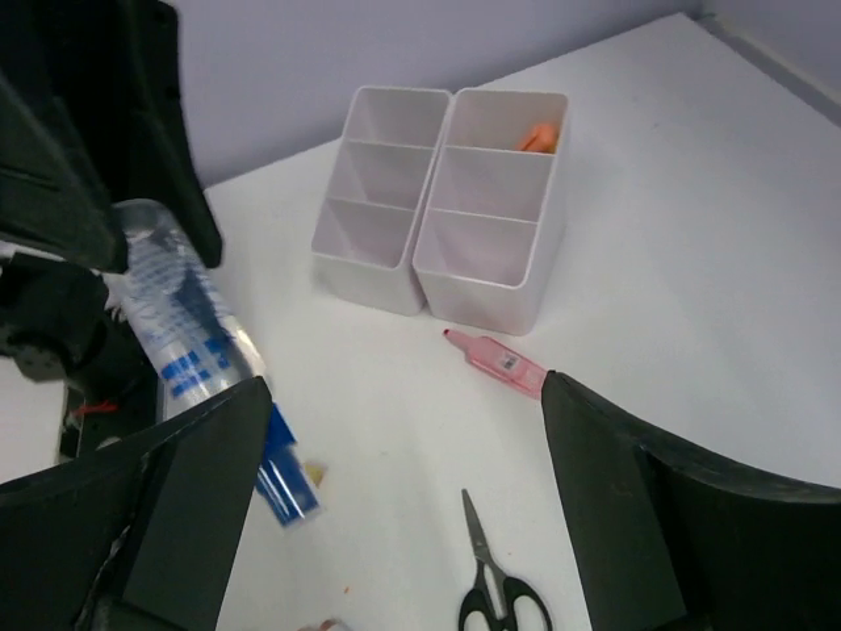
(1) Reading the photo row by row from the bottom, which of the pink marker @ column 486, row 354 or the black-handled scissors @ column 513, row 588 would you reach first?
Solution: the black-handled scissors
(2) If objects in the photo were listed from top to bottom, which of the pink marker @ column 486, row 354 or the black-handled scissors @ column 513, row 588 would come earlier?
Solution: the pink marker
